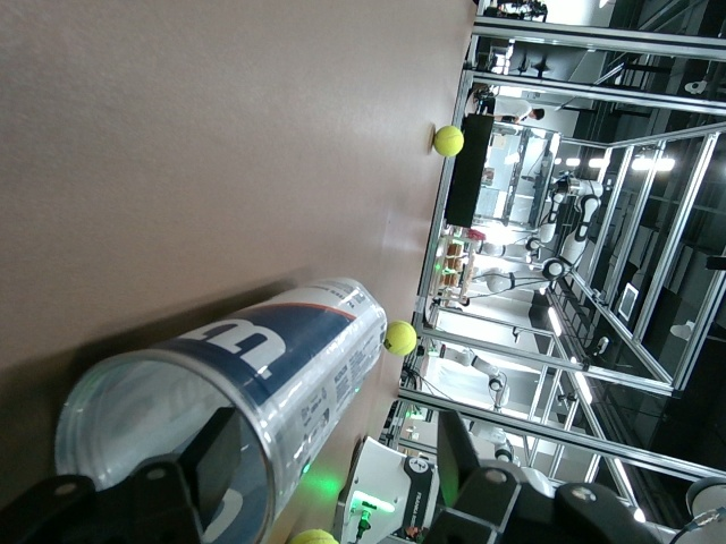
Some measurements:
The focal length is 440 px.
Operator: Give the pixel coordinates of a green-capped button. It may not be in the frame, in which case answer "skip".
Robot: skip
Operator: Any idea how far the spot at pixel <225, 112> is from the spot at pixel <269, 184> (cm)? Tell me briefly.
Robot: Straight-line distance, the spot at pixel <225, 112> to the spot at pixel <269, 184>: 6 centimetres.
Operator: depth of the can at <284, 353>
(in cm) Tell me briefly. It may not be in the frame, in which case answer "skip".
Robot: Relative to the camera, the can at <284, 353> sits at a depth of 17 centimetres.
